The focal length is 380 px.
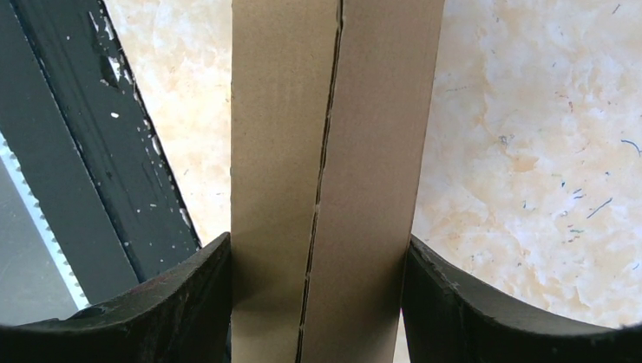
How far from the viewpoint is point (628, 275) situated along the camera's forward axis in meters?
0.31

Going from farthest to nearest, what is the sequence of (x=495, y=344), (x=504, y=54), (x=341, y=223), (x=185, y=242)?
(x=185, y=242) → (x=504, y=54) → (x=341, y=223) → (x=495, y=344)

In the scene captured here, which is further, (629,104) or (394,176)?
(629,104)

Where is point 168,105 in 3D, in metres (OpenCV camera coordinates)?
(-0.120, -0.060, 0.300)

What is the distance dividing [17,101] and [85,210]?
98mm

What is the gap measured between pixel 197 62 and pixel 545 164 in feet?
0.94

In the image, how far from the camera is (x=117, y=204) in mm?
319

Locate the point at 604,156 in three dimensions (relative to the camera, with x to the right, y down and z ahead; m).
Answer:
(0.226, -0.020, 0.291)

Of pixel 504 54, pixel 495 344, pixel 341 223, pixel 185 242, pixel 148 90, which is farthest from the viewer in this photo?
pixel 185 242

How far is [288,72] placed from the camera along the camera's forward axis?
103 millimetres

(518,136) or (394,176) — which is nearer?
(394,176)

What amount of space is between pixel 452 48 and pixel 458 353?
25.1 cm

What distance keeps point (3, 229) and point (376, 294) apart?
14.01 inches

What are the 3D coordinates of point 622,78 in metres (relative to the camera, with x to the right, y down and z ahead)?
(0.229, -0.078, 0.277)

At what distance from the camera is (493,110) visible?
28.8 centimetres

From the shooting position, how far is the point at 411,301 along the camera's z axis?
0.12m

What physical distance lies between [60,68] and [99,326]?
1.014 feet

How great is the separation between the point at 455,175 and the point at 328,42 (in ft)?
0.76

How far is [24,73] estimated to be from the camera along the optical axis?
0.964ft

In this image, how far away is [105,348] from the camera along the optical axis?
5.6 centimetres

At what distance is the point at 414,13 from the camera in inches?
4.35

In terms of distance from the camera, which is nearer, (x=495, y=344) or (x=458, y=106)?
(x=495, y=344)

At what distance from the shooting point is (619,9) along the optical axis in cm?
26.6
